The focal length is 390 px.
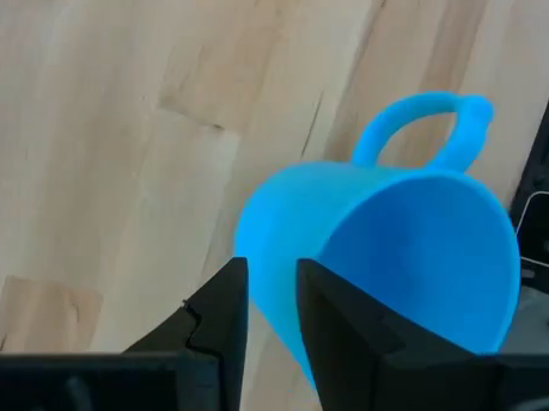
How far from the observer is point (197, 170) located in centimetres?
18.5

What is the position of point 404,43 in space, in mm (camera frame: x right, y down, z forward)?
(70, -88, 217)

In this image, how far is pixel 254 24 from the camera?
18.4 cm

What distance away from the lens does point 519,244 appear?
0.25m

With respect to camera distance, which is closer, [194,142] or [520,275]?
[194,142]

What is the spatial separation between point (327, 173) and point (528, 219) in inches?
6.56

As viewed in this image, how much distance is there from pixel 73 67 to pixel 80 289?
100 mm

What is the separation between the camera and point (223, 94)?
0.18 meters

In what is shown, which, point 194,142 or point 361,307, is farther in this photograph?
point 194,142

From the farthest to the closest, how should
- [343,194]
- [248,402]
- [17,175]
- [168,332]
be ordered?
[248,402] > [17,175] > [343,194] > [168,332]

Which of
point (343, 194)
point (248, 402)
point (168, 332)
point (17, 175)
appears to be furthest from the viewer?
point (248, 402)

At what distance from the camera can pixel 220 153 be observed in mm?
188

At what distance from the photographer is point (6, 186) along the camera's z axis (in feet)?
0.51

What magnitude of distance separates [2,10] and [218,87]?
93mm

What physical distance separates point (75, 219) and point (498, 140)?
0.25 meters

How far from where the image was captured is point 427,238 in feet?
0.55

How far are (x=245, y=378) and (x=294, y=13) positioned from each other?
7.61 inches

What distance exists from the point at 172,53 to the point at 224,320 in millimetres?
143

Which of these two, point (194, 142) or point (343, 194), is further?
point (194, 142)

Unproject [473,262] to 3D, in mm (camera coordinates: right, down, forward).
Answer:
(75, 22, 154)

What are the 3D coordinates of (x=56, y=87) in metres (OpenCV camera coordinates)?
(-0.093, -0.050, 0.157)

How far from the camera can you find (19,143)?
154 mm

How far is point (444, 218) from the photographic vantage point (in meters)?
0.16
